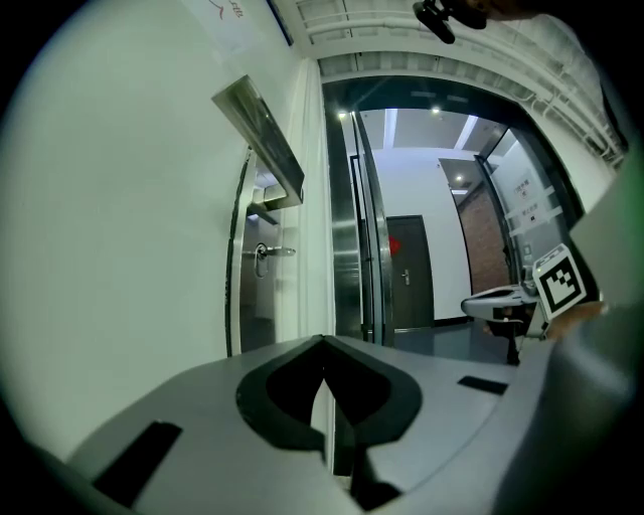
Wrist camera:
I want to know how far point (256, 147) is from the camera.
9.1 centimeters.
I want to know how far the handle seen at (264, 135) is from the camera.
8.5 centimeters.
I want to know how far point (220, 300) is from the camera.
11.8 centimeters.
